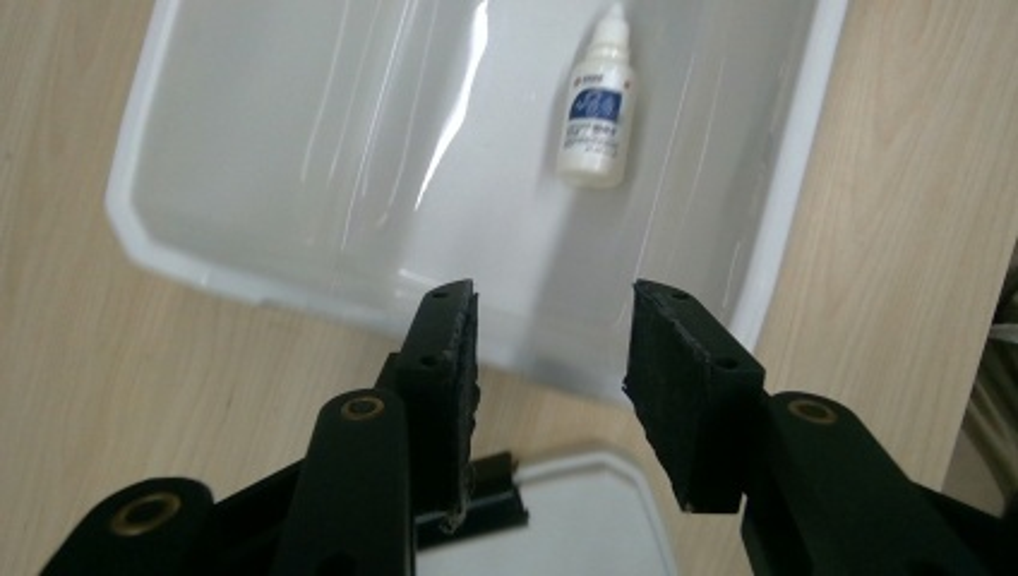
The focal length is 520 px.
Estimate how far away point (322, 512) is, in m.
0.054
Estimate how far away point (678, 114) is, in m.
0.259
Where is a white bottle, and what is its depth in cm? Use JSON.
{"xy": [603, 82], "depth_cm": 24.4}
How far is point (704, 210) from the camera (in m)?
0.256
